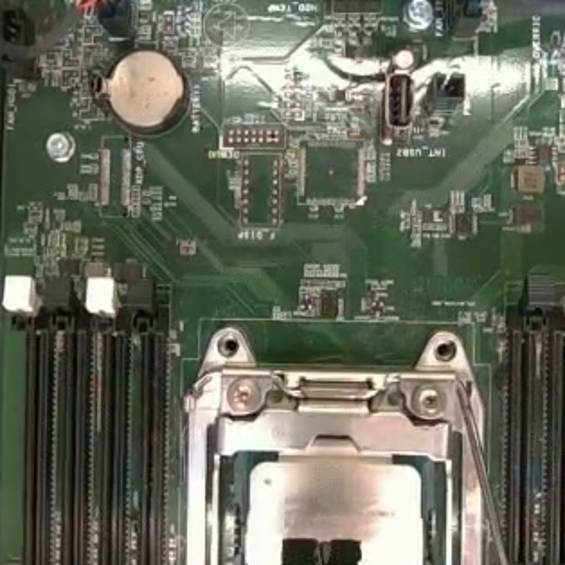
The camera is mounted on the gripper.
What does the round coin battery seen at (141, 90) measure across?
2.2 cm

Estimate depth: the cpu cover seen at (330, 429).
17.8 cm

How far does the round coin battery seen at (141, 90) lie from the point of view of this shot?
18.4 cm

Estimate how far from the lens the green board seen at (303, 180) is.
18.7 cm

